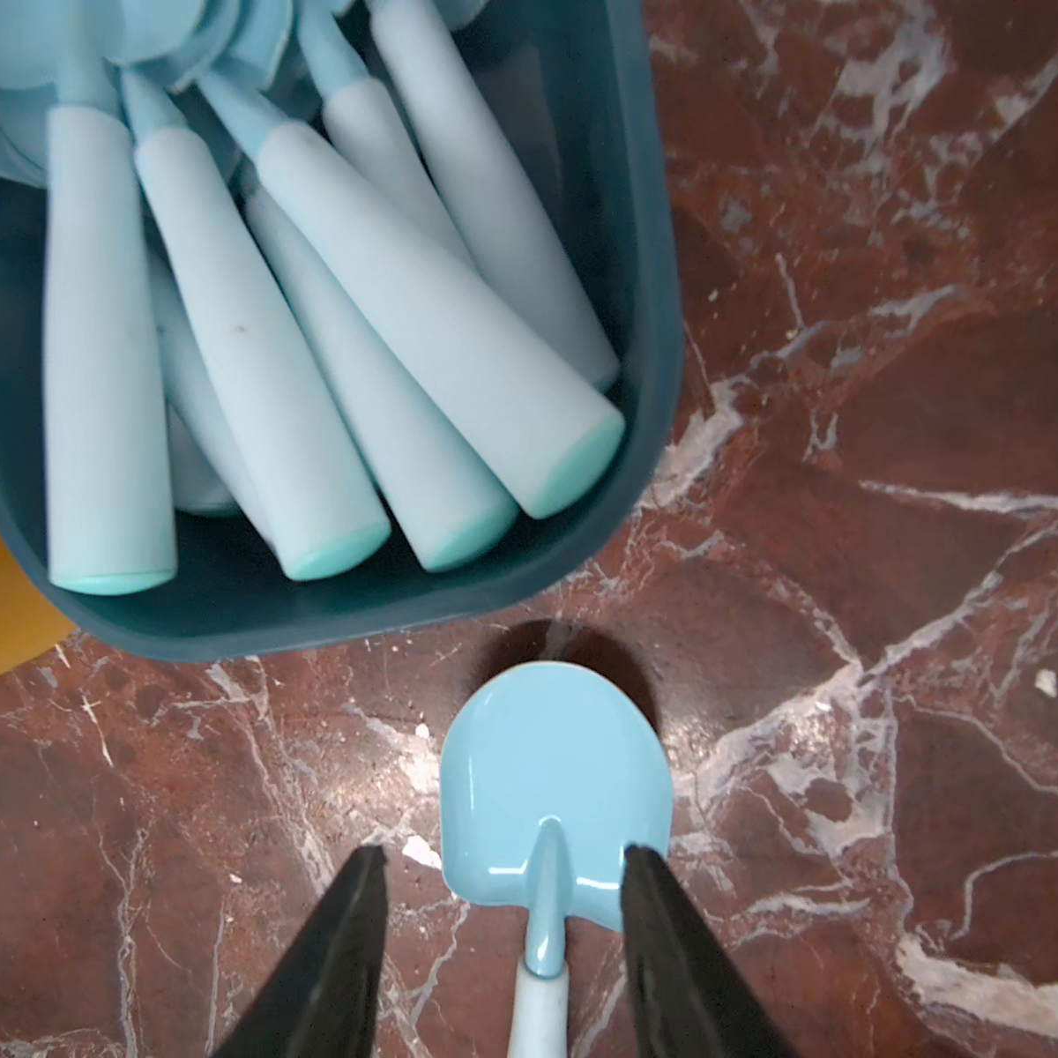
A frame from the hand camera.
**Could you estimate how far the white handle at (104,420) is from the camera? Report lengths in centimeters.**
13.5

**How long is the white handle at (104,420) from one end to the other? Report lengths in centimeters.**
10.5

